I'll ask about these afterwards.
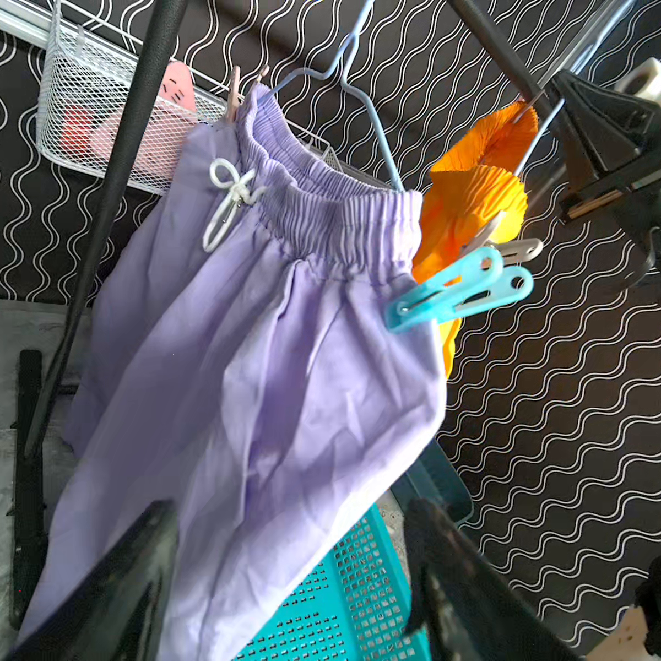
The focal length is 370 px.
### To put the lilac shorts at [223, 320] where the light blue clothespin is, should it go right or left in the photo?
right

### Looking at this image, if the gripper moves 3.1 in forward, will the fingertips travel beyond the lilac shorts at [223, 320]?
no

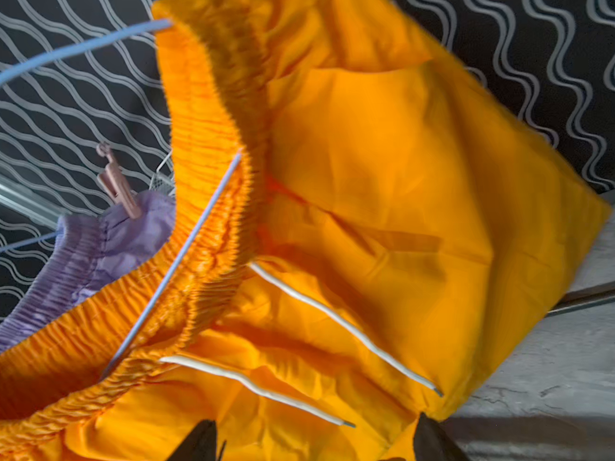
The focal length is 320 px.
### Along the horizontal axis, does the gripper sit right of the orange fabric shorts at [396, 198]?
no

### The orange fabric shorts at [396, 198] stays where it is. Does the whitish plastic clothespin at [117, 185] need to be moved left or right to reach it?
right

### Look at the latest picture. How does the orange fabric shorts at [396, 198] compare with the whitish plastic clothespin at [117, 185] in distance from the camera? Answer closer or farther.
closer

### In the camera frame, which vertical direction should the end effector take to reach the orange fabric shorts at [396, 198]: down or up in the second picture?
up

